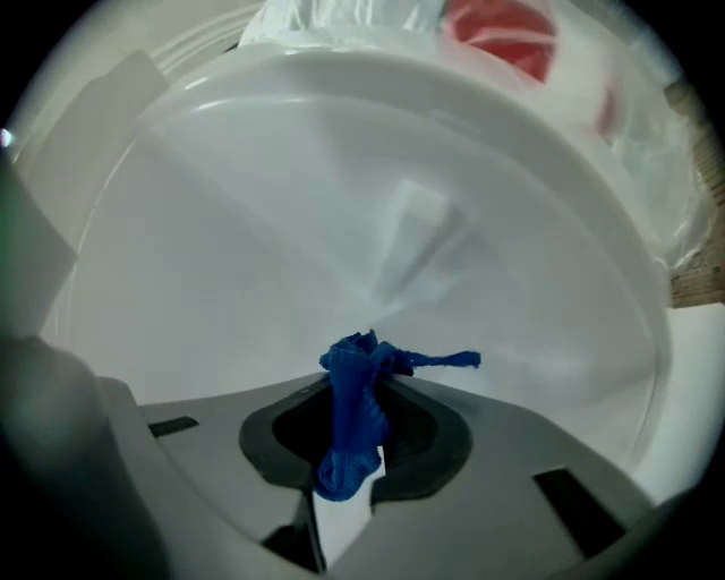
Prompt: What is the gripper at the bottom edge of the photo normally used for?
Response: It is normally used for grasping and holding objects so they can be moved.

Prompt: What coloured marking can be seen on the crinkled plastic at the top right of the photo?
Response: There is a red patch on the crinkled plastic.

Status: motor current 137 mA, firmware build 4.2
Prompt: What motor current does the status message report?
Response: 137 mA

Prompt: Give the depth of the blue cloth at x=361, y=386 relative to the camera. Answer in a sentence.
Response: Relative to the camera, the blue cloth at x=361, y=386 sits at a depth of 8.8 centimeters.

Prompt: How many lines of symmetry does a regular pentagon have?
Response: A regular pentagon has five lines of symmetry.

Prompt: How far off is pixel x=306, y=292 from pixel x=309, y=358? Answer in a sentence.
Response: distance from pixel x=309, y=358 to pixel x=306, y=292 is roughly 6.8 centimeters

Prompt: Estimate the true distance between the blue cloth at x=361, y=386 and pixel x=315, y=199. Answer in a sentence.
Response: As the crow flies, the blue cloth at x=361, y=386 to pixel x=315, y=199 is 17.8 centimeters.

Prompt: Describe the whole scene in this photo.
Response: A grey and black gripper at the bottom of the view has a crumpled blue piece of fabric at its jaws. Behind it is a large, smooth, round white surface that fills most of the picture. A crinkled, whitish plastic bag with red on it sits at the top right, near a bit of wood-like surface.

